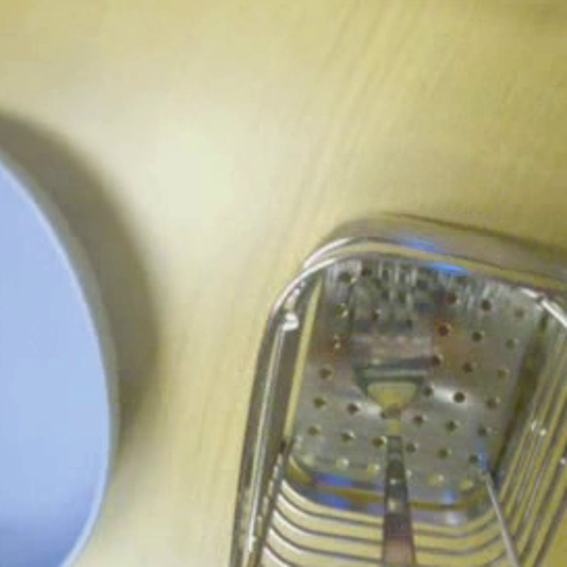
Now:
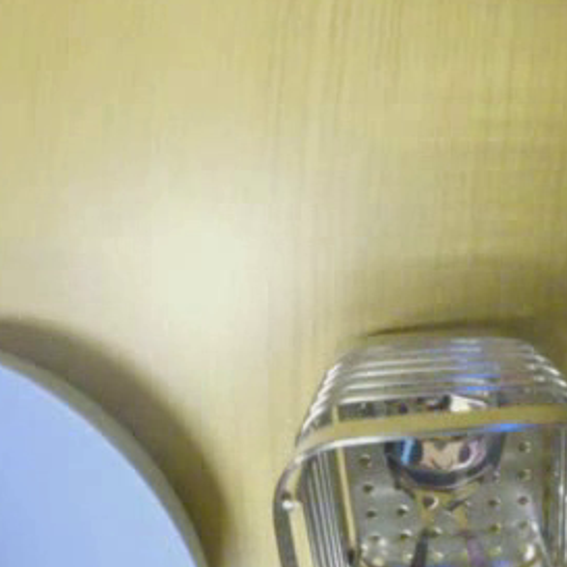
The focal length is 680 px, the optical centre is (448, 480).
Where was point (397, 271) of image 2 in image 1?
[424, 163]
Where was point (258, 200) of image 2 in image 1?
[314, 58]
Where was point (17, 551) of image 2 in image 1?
out of view
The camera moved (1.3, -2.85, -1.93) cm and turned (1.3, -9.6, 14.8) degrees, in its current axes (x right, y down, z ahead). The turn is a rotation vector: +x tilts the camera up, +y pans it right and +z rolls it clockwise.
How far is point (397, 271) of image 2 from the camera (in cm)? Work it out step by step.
Match in image 1: (424, 163)
Lens distortion: too large to triangulate
Depth ≈ 21.3 cm
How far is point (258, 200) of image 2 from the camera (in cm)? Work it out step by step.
Match in image 1: (314, 58)
Lens distortion: too large to triangulate
Depth ≈ 19.7 cm
